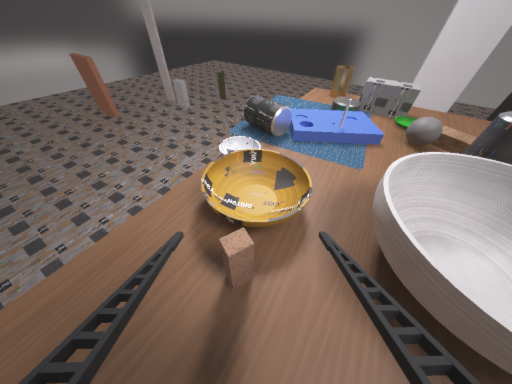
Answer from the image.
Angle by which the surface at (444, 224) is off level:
29 degrees
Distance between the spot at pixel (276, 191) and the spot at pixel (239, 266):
17.1 cm
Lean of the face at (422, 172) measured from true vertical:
14 degrees
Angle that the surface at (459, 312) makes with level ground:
84 degrees
